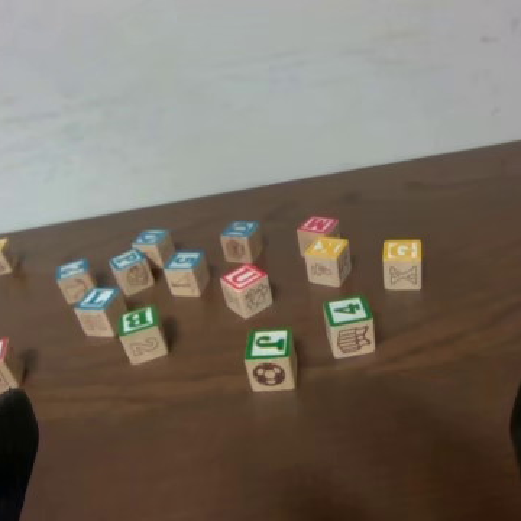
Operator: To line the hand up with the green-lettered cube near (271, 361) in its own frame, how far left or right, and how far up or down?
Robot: 0.3 cm right / 11.7 cm down
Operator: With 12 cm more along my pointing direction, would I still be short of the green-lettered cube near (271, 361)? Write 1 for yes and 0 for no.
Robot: 1
